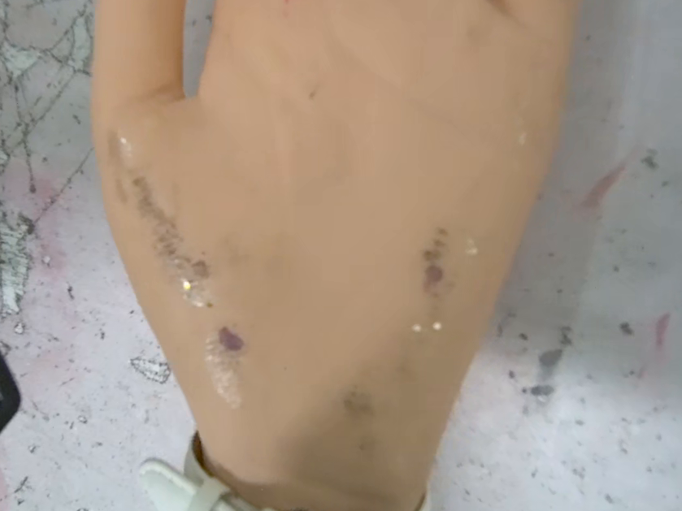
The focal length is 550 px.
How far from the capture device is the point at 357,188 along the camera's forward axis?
9.7cm

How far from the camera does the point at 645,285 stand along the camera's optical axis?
0.405 feet

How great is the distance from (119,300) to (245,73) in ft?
0.313

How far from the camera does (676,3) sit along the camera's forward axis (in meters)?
0.110

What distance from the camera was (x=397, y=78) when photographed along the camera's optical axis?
97mm

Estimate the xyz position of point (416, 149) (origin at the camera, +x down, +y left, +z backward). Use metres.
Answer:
(-0.017, -0.012, -0.097)

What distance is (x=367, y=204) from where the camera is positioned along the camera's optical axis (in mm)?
97

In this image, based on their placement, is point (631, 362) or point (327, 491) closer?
point (327, 491)

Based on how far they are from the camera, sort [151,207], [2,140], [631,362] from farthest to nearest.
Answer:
[2,140] → [631,362] → [151,207]

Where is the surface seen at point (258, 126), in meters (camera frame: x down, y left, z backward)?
(-0.022, 0.016, -0.097)

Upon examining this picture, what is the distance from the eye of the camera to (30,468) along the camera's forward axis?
194 millimetres

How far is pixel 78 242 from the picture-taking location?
16.3 cm

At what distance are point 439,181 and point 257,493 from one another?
2.45 inches

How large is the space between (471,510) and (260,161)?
0.102m

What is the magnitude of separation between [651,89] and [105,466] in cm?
18.5

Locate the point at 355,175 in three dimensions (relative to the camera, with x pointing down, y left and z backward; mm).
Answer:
(-13, -2, -97)

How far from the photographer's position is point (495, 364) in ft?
0.446

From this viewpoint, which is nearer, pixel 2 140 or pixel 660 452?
pixel 660 452

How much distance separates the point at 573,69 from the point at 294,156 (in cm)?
6.1

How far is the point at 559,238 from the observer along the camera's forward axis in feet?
0.412

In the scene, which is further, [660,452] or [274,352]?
[660,452]

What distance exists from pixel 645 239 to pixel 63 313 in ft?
0.536

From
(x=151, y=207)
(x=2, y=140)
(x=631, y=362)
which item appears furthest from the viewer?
(x=2, y=140)
